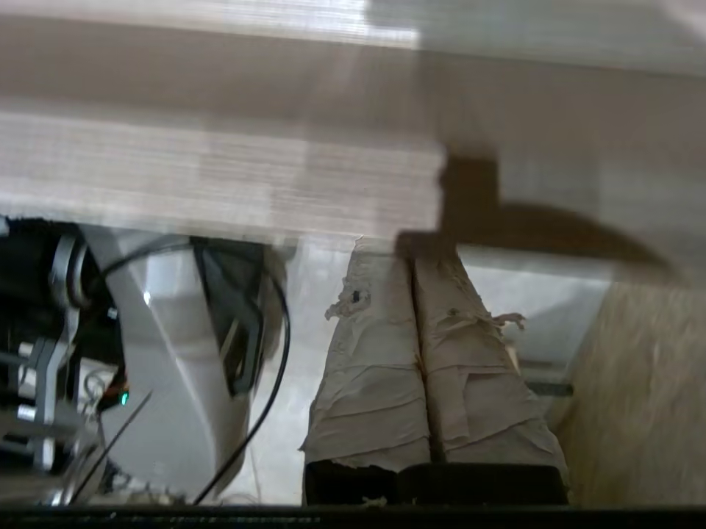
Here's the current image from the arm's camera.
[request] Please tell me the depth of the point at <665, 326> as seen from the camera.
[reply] 51.4 cm.
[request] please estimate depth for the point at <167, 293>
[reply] 45.0 cm.
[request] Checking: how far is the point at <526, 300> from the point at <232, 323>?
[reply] 43.0 cm.
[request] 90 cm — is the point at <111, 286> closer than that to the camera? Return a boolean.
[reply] True
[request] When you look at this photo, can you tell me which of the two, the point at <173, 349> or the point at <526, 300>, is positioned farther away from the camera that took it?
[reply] The point at <526, 300>.
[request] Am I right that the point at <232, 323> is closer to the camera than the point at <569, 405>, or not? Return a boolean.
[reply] True
